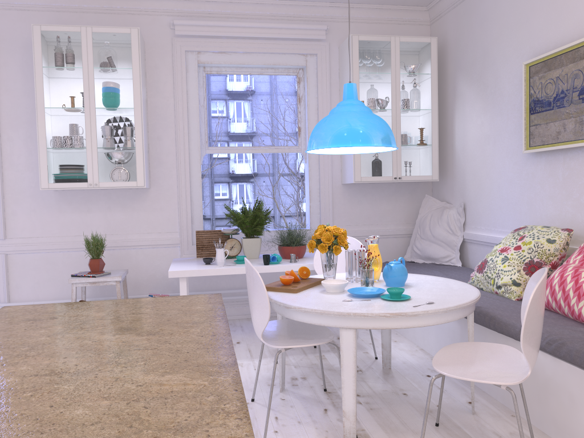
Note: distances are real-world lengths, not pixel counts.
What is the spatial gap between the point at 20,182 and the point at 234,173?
395cm

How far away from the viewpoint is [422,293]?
259 centimetres

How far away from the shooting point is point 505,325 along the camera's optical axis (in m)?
2.62

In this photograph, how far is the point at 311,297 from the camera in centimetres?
256

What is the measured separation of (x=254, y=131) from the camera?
192 inches

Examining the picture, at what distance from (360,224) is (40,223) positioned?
2.93 m

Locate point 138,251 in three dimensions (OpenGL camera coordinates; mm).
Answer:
(-1397, -293, -4596)

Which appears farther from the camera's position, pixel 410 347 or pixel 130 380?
pixel 410 347

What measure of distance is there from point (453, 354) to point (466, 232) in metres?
2.40

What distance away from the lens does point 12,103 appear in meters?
4.35

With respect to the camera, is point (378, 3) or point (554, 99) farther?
point (378, 3)

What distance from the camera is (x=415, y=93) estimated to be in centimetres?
459

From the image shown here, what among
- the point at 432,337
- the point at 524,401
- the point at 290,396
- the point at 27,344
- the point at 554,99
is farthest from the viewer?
the point at 432,337

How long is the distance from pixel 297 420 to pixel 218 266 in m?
1.55

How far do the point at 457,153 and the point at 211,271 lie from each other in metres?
2.46

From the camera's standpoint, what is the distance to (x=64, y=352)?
1.06 m

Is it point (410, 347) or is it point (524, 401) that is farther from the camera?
point (410, 347)

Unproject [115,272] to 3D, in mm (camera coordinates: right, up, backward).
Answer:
(-1468, -448, -4206)

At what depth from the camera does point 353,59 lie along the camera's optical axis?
4467 millimetres

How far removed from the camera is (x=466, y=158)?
441cm

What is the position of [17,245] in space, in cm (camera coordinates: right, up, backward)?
(-238, -23, -439)

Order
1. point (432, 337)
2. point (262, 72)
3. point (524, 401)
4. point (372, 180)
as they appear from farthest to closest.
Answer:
point (262, 72), point (372, 180), point (432, 337), point (524, 401)

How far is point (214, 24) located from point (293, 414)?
11.1ft
